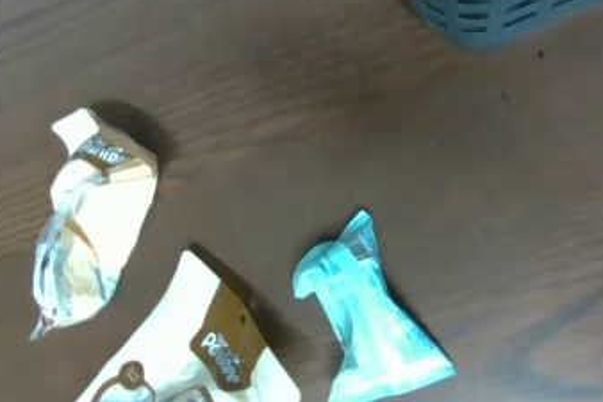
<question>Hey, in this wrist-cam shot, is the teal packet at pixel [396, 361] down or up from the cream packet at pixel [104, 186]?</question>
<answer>down</answer>
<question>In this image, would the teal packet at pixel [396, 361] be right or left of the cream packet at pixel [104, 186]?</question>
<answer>right</answer>
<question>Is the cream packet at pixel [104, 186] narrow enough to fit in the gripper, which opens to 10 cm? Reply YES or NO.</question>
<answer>YES</answer>
